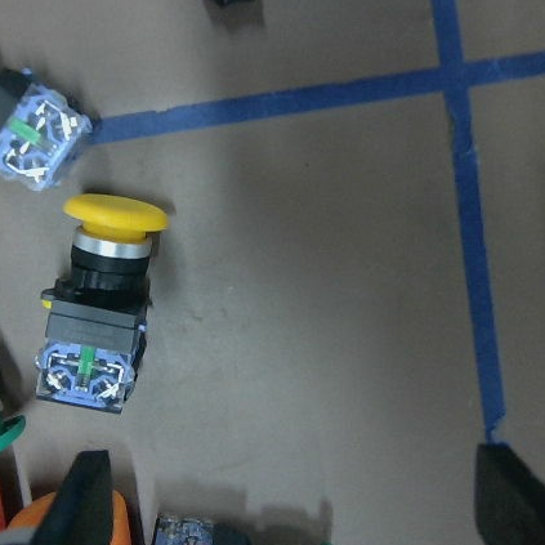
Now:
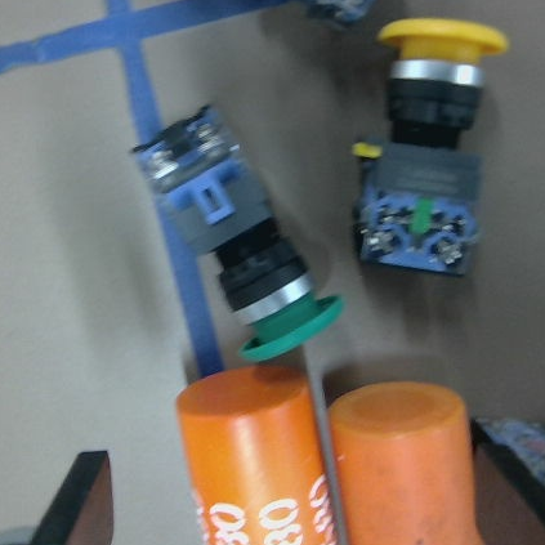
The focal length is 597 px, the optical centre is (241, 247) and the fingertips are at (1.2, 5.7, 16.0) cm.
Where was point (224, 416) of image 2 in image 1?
out of view
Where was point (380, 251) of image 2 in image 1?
[53, 388]
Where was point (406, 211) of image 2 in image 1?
[73, 357]
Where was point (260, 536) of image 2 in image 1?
out of view
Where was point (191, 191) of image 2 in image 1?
out of view
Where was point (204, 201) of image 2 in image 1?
out of view
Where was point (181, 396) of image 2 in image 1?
out of view
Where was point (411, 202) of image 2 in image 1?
[77, 350]
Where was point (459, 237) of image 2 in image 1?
[116, 380]
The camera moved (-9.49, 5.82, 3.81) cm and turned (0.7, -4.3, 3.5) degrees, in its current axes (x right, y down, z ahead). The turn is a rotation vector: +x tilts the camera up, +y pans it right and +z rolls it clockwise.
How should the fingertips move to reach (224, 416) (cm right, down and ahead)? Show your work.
Match in image 1: out of view, so can't triangulate
Depth by eye ≈ 18.3 cm
Right of the camera = (x − centre x) × depth / focal length = (224 − 241) × 18.3 / 597 = -0.5 cm
Down from the camera = (y − centre y) × depth / focal length = (416 − 247) × 18.3 / 597 = 5.2 cm
From the fingertips = (right, down, depth) − fingertips = (-0.5, 5.2, 18.3) − (1.2, 5.7, 16.0) = (-1.7, -0.5, 2.3) cm
Between the fingers? no
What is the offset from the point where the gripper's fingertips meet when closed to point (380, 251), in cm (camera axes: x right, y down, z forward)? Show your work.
Match in image 1: (53, 388)
Lens distortion: small
With the camera's turn undone = (53, 388) rotated by (-0.7, 4.3, -3.5) degrees = (110, 403)
Shift in x = 110 − 380 = -270 px
Pixels from centre = 110 − 241 = -131 px
Depth = (focal length × move right − pixels from centre × move ahead) / shift = (597 × (-9.49) − (-131) × 3.81) / (-270) = (-5665.53 − (-499.11)) / (-270) = -5166.42 / (-270) = 19.1 cm
Right of the camera = (x − centre x) × depth / focal length = (380 − 241) × 19.1 / 597 = 4.4 cm
Down from the camera = (y − centre y) × depth / focal length = (251 − 247) × 19.1 / 597 = 0.1 cm
From the fingertips = (right, down, depth) − fingertips = (4.4, 0.1, 19.1) − (1.2, 5.7, 16.0) = (3.2, -5.6, 3.1) cm
Between the fingers? no
